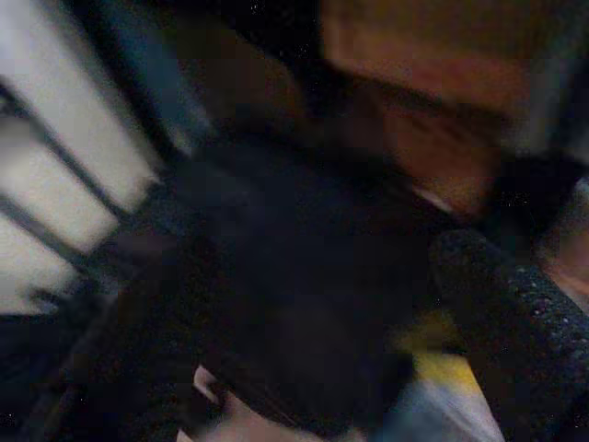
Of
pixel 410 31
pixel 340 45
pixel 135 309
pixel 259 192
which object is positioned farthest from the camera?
pixel 259 192

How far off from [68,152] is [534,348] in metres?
0.713

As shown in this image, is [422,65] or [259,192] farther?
[259,192]

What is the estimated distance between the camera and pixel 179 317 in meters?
0.077

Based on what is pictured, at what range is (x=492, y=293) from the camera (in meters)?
0.077

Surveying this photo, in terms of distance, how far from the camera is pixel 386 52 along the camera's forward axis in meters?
0.357

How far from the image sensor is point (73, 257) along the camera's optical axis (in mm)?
669

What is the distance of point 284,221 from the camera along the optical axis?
1.585 feet

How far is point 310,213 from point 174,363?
0.411 m

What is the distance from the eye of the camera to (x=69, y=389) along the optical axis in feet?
0.201

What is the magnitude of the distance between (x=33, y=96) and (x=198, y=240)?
24.84 inches

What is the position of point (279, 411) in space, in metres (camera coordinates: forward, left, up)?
(0.386, 0.020, -0.200)

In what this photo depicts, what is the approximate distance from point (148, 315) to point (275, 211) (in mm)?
425

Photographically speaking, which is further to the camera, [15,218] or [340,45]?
[15,218]

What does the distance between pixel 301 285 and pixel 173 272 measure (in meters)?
0.363

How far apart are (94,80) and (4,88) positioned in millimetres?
127

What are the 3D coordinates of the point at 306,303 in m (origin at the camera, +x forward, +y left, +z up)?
(0.425, -0.009, -0.096)

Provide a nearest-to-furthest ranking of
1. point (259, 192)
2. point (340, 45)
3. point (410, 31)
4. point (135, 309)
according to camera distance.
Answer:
1. point (135, 309)
2. point (410, 31)
3. point (340, 45)
4. point (259, 192)

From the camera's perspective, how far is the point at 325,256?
17.74 inches

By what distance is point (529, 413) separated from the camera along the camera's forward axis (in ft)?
0.216

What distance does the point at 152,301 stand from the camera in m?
0.071

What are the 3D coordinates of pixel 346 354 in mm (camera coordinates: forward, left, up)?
(392, -51, -143)

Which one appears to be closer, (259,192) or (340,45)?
(340,45)
